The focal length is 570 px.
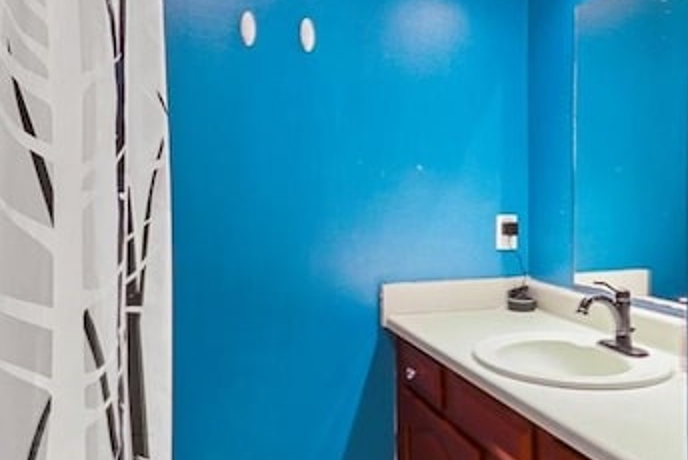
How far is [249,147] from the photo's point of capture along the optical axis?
72.2 inches

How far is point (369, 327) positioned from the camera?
1977 millimetres

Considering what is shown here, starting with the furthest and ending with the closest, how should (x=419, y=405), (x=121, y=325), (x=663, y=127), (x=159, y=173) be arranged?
(x=419, y=405) > (x=663, y=127) > (x=159, y=173) > (x=121, y=325)

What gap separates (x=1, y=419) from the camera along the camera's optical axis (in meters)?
0.44

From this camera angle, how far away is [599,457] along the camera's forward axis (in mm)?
941

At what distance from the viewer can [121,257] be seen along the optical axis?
1.77ft

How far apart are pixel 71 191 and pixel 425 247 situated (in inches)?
63.2

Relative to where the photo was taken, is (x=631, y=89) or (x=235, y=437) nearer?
(x=631, y=89)

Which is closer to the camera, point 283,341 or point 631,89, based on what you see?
point 631,89

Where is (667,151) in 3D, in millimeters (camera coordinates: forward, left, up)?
(1482, -891, 219)

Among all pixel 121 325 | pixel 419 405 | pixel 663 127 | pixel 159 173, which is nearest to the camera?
pixel 121 325

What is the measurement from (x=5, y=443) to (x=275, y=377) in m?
1.52

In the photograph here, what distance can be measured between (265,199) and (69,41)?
1402mm

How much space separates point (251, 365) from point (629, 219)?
1272 mm

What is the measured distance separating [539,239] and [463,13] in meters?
0.86

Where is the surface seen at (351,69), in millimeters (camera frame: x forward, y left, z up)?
(1871, -28, 546)

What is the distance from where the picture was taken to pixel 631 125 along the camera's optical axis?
1.63m

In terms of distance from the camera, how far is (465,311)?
200cm

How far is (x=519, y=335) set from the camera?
1.65 meters

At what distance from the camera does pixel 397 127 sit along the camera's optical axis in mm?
1924

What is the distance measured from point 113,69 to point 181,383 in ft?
4.89

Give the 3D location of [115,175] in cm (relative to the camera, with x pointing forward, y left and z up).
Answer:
(52, 20, 5)

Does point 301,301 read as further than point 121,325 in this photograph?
Yes
